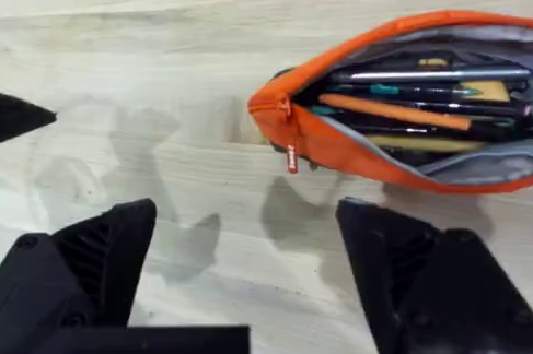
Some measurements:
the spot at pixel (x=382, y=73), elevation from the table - 3.9 cm.
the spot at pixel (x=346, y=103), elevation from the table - 4.3 cm.
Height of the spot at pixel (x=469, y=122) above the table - 4.2 cm.
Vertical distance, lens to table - 37.4 cm.
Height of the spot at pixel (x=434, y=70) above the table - 3.6 cm.
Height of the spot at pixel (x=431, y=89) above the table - 3.4 cm.
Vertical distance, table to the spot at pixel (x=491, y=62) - 3.1 cm.
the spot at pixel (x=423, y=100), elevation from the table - 3.3 cm.
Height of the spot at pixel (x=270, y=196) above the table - 0.0 cm.
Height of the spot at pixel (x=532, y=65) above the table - 4.1 cm.
